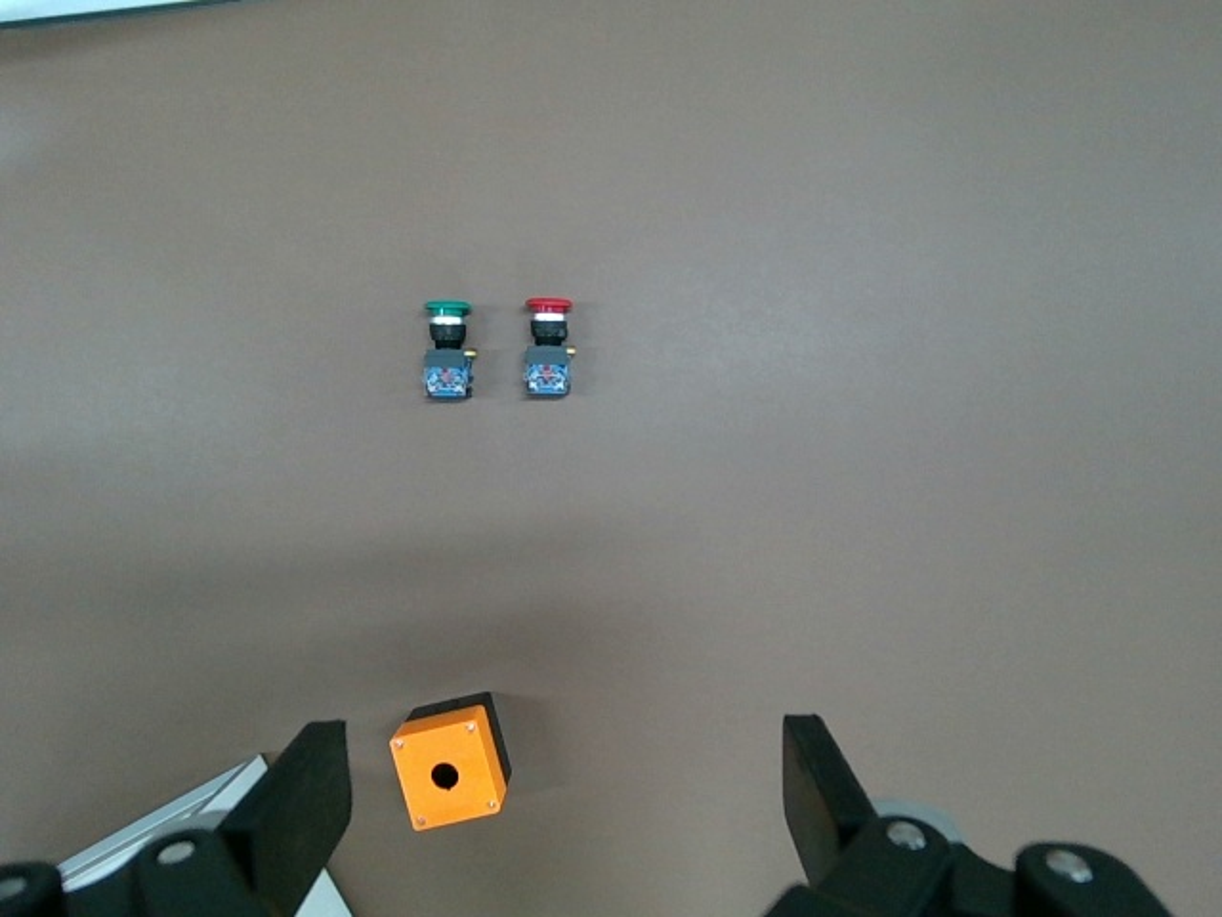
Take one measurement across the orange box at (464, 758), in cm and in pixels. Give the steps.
Real span ≈ 8.6 cm
Edge pixels: (398, 774), (504, 750)
Span in pixels = √((504 - 398)² + (774 - 750)²) = 109 px
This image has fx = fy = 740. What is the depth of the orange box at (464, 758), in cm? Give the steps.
Distance = focal length × real span / span in pixels = 740 × 8.6 / 109 = 58.4 cm
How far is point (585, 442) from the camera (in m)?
0.62
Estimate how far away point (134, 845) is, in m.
0.57
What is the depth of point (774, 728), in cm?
63.9
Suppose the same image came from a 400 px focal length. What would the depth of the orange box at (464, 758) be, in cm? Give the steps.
Distance = focal length × real span / span in pixels = 400 × 8.6 / 109 = 31.6 cm
